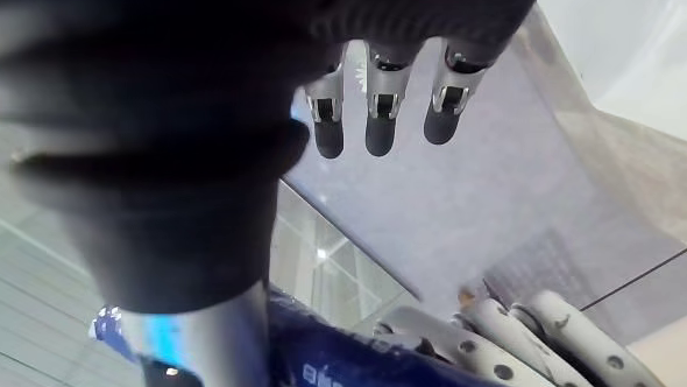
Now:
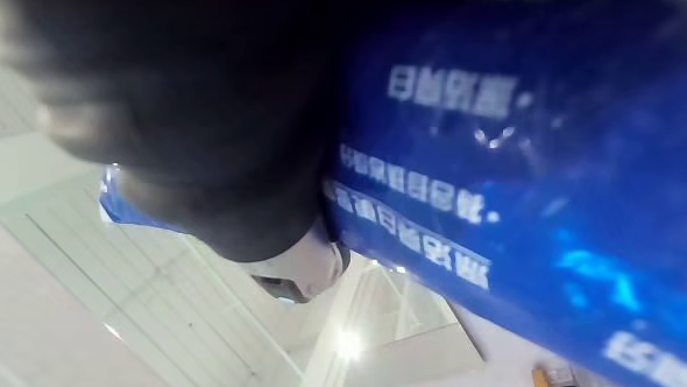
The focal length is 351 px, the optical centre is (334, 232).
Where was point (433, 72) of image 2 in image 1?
moved
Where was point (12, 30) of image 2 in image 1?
out of view
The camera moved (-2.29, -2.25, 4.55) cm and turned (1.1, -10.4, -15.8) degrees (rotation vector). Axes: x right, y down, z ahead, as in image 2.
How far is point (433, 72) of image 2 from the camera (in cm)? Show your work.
Same point in image 1: it moved, so can't triangulate
Depth ≈ 5.4 cm
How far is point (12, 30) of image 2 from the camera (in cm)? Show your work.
Same point in image 1: out of view, so can't triangulate
Depth ≈ 4.0 cm
